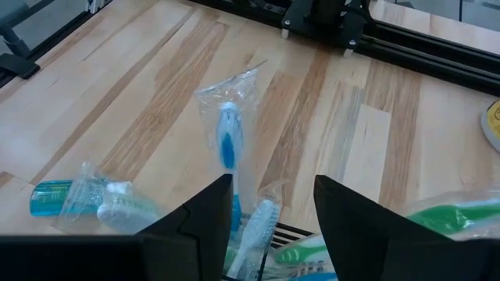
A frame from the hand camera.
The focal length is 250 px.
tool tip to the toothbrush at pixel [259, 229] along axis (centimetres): 2.8
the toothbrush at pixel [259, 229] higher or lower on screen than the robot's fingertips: lower
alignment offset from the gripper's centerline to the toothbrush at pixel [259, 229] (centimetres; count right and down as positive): [-0.5, 4.7]
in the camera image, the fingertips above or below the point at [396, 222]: above
